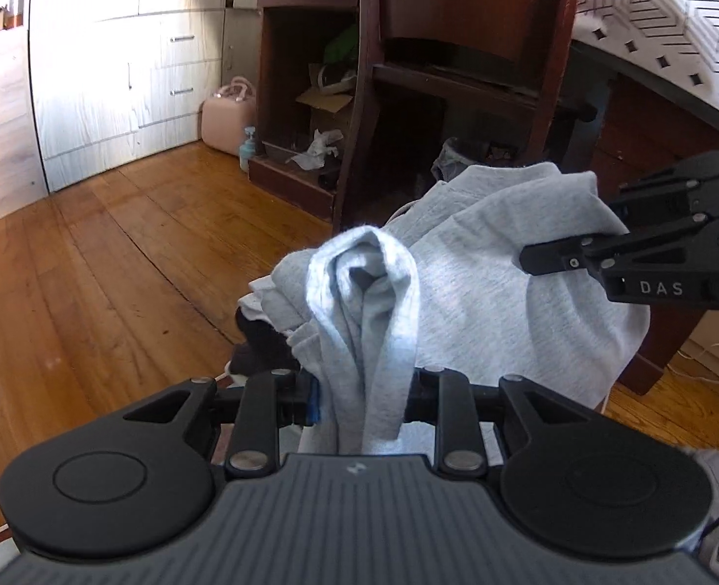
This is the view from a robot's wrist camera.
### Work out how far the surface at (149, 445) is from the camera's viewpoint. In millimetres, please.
60 mm

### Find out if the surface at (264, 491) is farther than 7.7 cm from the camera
No

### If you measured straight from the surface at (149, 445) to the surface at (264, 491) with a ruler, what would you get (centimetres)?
2.6 cm

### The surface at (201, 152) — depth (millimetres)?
1303 mm

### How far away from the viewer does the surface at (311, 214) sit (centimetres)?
101.5 cm

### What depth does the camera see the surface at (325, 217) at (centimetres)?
98.7 cm

